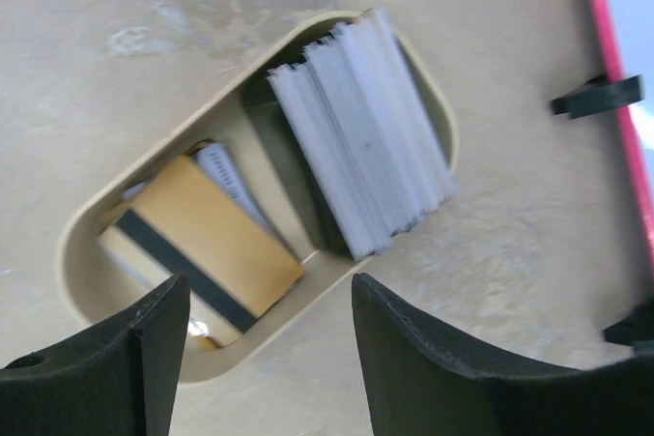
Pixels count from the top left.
With respect to the fingers, the tan oval tray at (66, 263) is located on the left.
Measured along the approach axis, the fingertips are short of the pale card at (229, 179) by 2.9 inches.
Along the tool axis, the tan oval tray at (66, 263) sits beyond the tool tip by 1.0 inches.
In the left-right direction, the pale card at (229, 179) is displaced from the claw by 0.8 inches to the left.
